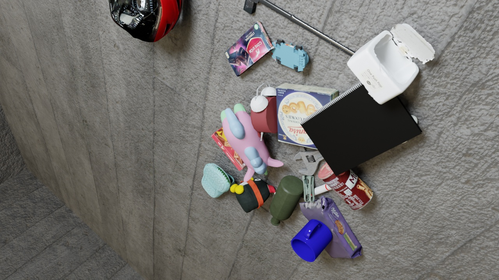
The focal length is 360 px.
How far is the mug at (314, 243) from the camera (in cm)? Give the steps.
Edge pixels: (325, 224), (297, 255)
Real span ≈ 11.2 cm
Span in pixels = √((325 - 297)² + (255 - 224)²) = 42 px
Depth = focal length · real span / span in pixels = 360 · 11.2 / 42 = 96.0 cm
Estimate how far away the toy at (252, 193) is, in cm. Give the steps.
Edge pixels: (242, 208), (273, 186)
Real span ≈ 12.0 cm
Span in pixels = √((273 - 242)² + (208 - 186)²) = 38 px
Depth = focal length · real span / span in pixels = 360 · 12.0 / 38 = 113.7 cm
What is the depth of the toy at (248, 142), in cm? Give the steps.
Edge pixels: (234, 105), (264, 173)
Real span ≈ 19.8 cm
Span in pixels = √((264 - 234)² + (173 - 105)²) = 74 px
Depth = focal length · real span / span in pixels = 360 · 19.8 / 74 = 96.3 cm
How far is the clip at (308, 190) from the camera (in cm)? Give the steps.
Edge pixels: (308, 175), (308, 202)
Real span ≈ 7.5 cm
Span in pixels = 202 - 175 = 27 px
Depth = focal length · real span / span in pixels = 360 · 7.5 / 27 = 100.0 cm
